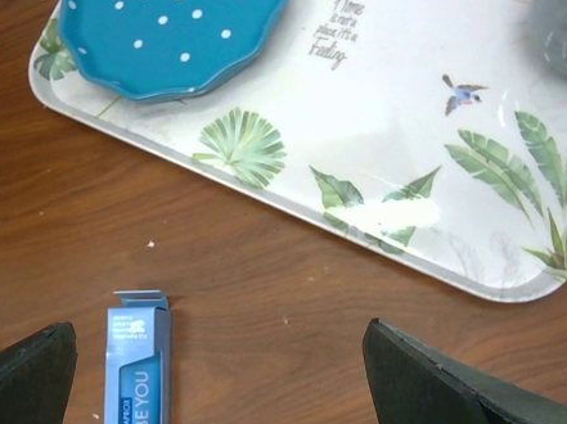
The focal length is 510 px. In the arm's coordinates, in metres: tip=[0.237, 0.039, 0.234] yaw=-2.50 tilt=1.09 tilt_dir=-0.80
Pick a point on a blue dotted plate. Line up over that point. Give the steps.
Blue dotted plate: at (156, 27)
Where the gripper would land: (295, 356)
Offset right in the image ≈ -0.103 m
Offset up in the image ≈ 0.264 m
Image right, in the arm's axes = (cos(yaw), sin(yaw)) = (cos(-2.50), sin(-2.50)) = (-0.801, -0.598)
Image up, in the arm's axes = (-sin(yaw), cos(yaw)) = (0.598, -0.801)
Move = offset right × image right + offset up × image up = -0.103 × (-0.801, -0.598) + 0.264 × (0.598, -0.801) = (0.240, -0.150) m
Goal = tip + move = (0.237, 0.039) + (0.240, -0.150) = (0.477, -0.111) m
Distance to move = √(0.240² + (-0.150)²) = 0.283 m
Lined up before moving (within 0.02 m)? 0.283 ≥ 0.02, so no
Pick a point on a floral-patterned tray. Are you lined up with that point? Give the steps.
Floral-patterned tray: at (399, 117)
Where the gripper would land: (295, 356)
Offset right in the image ≈ 0.081 m
Offset up in the image ≈ 0.170 m
Image right, in the arm's axes = (cos(yaw), sin(yaw)) = (cos(-2.50), sin(-2.50)) = (-0.801, -0.598)
Image up, in the arm's axes = (-sin(yaw), cos(yaw)) = (0.598, -0.801)
Move = offset right × image right + offset up × image up = 0.081 × (-0.801, -0.598) + 0.170 × (0.598, -0.801) = (0.037, -0.185) m
Goal = tip + move = (0.237, 0.039) + (0.037, -0.185) = (0.274, -0.146) m
Distance to move = √(0.037² + (-0.185)²) = 0.189 m
Lined up (within 0.02 m)? 0.189 ≥ 0.02, so no
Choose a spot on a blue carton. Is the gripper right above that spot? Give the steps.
Blue carton: at (139, 325)
Where the gripper would land: (295, 356)
Offset right in the image ≈ -0.104 m
Offset up in the image ≈ 0.021 m
Image right, in the arm's axes = (cos(yaw), sin(yaw)) = (cos(-2.50), sin(-2.50)) = (-0.801, -0.598)
Image up, in the arm's axes = (-sin(yaw), cos(yaw)) = (0.598, -0.801)
Move = offset right × image right + offset up × image up = -0.104 × (-0.801, -0.598) + 0.021 × (0.598, -0.801) = (0.096, 0.045) m
Goal = tip + move = (0.237, 0.039) + (0.096, 0.045) = (0.333, 0.084) m
Distance to move = √(0.096² + 0.045²) = 0.106 m
Lined up (within 0.02 m)? 0.106 ≥ 0.02, so no
